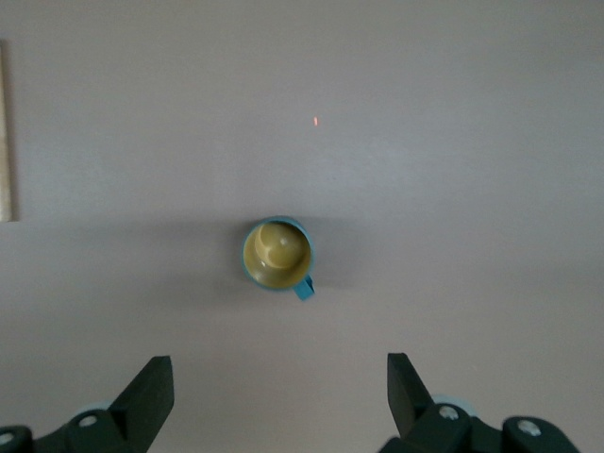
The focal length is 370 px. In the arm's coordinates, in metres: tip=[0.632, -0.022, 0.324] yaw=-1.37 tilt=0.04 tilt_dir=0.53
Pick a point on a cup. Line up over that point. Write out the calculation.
Cup: at (277, 250)
Where the gripper would land: (297, 251)
Error right in the picture ≈ -0.026 m
Error up in the picture ≈ 0.001 m
Picture right, in the arm's axes = (cos(yaw), sin(yaw)) = (cos(-1.37), sin(-1.37)) = (0.199, -0.980)
Picture up, in the arm's axes = (-sin(yaw), cos(yaw)) = (0.980, 0.199)
Move = error right × picture right + error up × picture up = -0.026 × (0.199, -0.980) + 0.001 × (0.980, 0.199) = (-0.004, 0.026) m
Target = tip + move = (0.632, -0.022) + (-0.004, 0.026) = (0.628, 0.004) m
Length of the move = √((-0.004)² + 0.026²) = 0.026 m
Lined up already (within 0.02 m)? 0.026 ≥ 0.02, so no
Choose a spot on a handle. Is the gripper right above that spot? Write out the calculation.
Handle: at (305, 290)
Where the gripper would land: (297, 251)
Error right in the picture ≈ 0.010 m
Error up in the picture ≈ -0.050 m
Picture right, in the arm's axes = (cos(yaw), sin(yaw)) = (cos(-1.37), sin(-1.37)) = (0.199, -0.980)
Picture up, in the arm's axes = (-sin(yaw), cos(yaw)) = (0.980, 0.199)
Move = error right × picture right + error up × picture up = 0.010 × (0.199, -0.980) + (-0.050) × (0.980, 0.199) = (-0.047, -0.020) m
Target = tip + move = (0.632, -0.022) + (-0.047, -0.020) = (0.585, -0.042) m
Length of the move = √((-0.047)² + (-0.020)²) = 0.051 m
Lined up (within 0.02 m)? 0.051 ≥ 0.02, so no
